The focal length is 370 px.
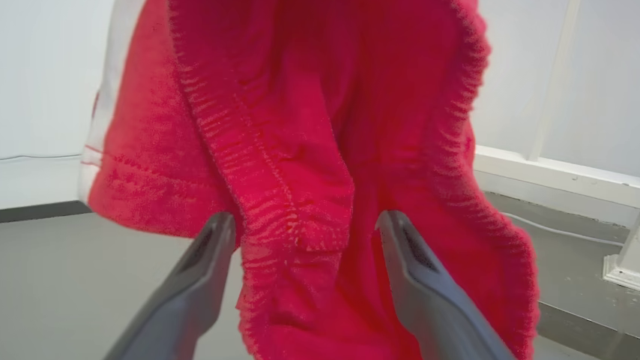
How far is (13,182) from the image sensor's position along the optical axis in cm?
94.3

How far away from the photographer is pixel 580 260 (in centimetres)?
72.4

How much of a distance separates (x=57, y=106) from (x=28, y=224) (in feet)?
1.089

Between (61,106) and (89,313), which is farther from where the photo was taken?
(61,106)

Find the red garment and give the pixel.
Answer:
(301,149)

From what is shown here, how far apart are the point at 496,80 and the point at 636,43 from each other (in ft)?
0.841

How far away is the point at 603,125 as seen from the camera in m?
0.816

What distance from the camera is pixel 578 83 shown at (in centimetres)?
81.3

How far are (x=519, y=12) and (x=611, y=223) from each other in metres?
0.504

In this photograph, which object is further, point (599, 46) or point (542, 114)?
point (599, 46)

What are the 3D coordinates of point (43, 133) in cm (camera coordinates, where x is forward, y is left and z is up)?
(92.3, 73.8, 12.6)

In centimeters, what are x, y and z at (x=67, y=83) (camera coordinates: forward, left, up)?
(90.0, 64.8, 24.9)

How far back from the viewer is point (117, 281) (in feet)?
2.464

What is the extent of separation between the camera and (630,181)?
62.5 cm

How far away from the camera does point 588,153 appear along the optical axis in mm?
852

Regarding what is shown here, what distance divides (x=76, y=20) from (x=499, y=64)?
100.8 cm

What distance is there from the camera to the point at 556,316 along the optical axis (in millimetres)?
629

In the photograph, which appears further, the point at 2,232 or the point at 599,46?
the point at 2,232
